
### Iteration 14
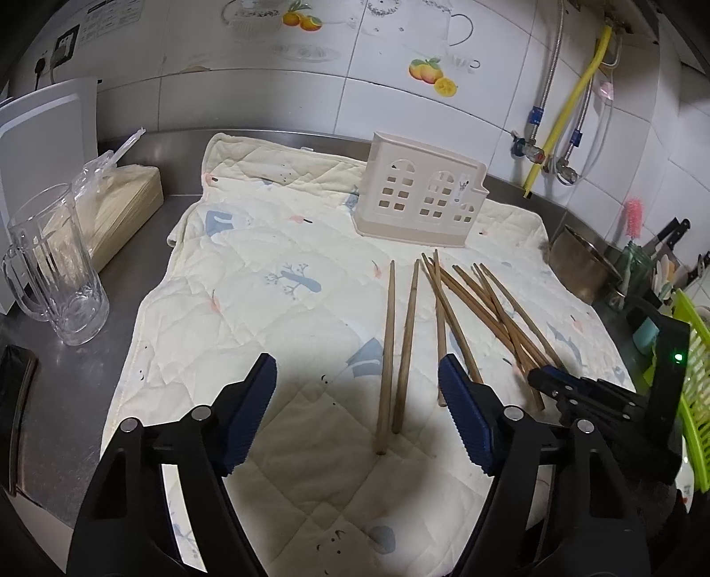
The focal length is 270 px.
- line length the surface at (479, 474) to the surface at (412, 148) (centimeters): 35.4

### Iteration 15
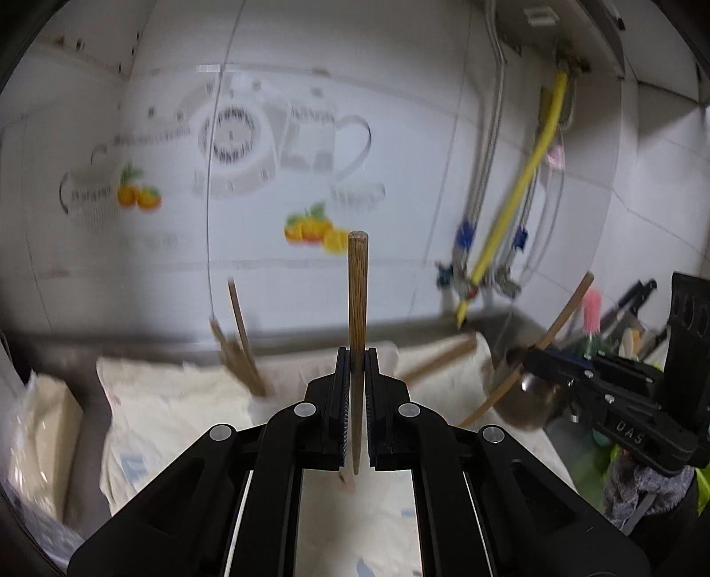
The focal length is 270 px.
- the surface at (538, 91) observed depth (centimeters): 36.1

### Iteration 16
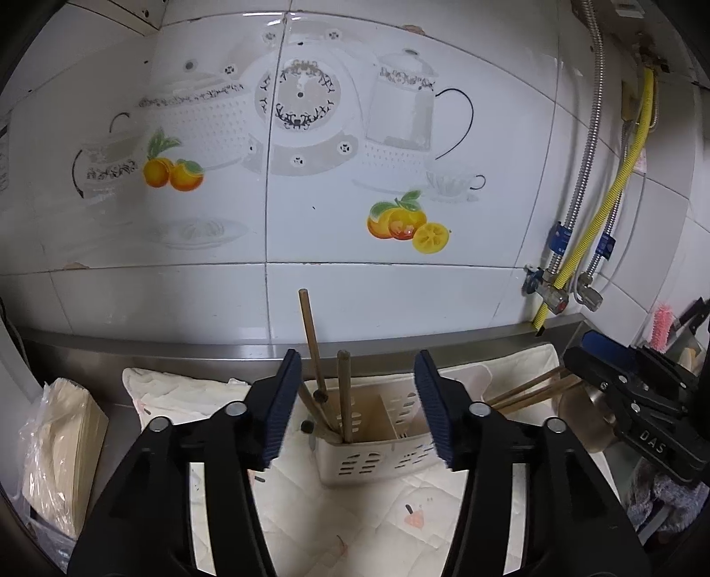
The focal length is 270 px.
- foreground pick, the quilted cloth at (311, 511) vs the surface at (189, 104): surface at (189, 104)
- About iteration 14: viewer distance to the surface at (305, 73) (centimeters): 33.9
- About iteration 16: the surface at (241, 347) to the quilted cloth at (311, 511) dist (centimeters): 21.8
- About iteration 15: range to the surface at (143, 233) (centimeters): 25.8
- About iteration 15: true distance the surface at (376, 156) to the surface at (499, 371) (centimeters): 43.3
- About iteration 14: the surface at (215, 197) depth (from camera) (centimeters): 36.6
